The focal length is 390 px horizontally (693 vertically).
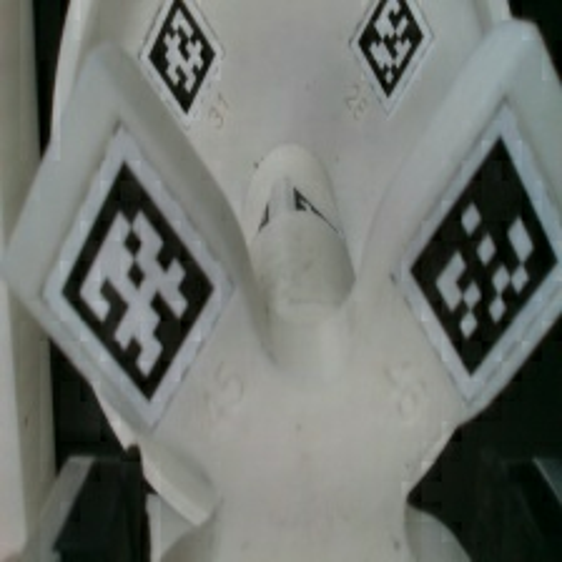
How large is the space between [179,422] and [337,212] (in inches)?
4.42

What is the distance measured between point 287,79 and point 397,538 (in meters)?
0.12

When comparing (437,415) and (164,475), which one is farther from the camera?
(164,475)

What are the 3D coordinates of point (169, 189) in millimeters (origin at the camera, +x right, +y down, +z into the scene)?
(-21, -9, 71)

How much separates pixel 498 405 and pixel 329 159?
125 mm

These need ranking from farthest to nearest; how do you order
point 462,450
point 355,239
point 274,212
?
point 462,450 > point 355,239 > point 274,212

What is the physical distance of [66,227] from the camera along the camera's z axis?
71mm

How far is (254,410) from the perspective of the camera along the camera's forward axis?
8.2 cm

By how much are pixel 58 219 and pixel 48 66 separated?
0.12 metres

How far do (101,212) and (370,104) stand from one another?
131mm

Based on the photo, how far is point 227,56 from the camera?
0.553 ft

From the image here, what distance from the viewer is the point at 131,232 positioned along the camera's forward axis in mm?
72

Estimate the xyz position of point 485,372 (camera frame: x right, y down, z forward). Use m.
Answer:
(0.040, 0.011, 0.079)

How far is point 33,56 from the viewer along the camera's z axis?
0.17 m

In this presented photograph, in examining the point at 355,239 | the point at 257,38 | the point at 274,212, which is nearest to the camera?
the point at 274,212

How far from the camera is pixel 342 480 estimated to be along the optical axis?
0.282 feet

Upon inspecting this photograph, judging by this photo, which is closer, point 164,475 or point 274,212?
point 274,212

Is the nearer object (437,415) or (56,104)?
(437,415)

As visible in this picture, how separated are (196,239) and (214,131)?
0.360 ft

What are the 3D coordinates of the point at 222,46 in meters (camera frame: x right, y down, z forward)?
(-0.027, -0.055, 0.168)

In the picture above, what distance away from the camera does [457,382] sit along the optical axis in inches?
3.15

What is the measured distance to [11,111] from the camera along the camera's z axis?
0.15 meters

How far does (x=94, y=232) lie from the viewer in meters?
0.07
